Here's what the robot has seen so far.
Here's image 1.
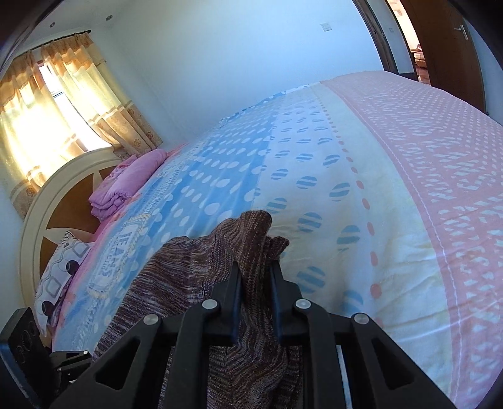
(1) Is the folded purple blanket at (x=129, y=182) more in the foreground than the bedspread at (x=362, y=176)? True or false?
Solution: False
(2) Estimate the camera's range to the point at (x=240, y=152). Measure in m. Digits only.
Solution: 0.491
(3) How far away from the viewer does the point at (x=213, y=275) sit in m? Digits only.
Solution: 0.126
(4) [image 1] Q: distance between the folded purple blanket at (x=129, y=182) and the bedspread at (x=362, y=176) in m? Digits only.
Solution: 1.133
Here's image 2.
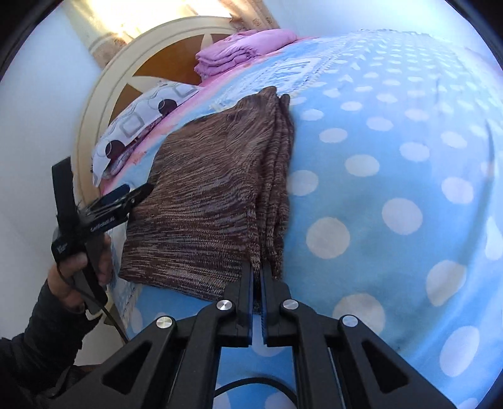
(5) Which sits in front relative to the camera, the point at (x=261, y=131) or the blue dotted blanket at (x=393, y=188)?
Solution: blue dotted blanket at (x=393, y=188)
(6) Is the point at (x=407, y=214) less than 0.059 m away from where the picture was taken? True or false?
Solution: False
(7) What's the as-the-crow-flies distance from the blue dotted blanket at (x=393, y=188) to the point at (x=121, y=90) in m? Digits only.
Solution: 1.181
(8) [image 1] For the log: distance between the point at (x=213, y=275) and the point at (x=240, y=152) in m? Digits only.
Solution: 0.421
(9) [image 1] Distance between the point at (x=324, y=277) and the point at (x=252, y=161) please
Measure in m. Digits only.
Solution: 0.309
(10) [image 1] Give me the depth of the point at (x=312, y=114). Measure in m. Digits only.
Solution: 0.461
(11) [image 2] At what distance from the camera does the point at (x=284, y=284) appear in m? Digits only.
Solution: 0.092
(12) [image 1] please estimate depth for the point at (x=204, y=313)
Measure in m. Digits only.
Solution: 0.068
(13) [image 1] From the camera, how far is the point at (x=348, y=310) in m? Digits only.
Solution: 0.126
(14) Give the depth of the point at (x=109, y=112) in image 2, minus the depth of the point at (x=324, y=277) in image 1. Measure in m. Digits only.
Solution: 0.539
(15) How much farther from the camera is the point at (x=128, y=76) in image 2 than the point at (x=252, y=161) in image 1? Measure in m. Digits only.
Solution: 0.264
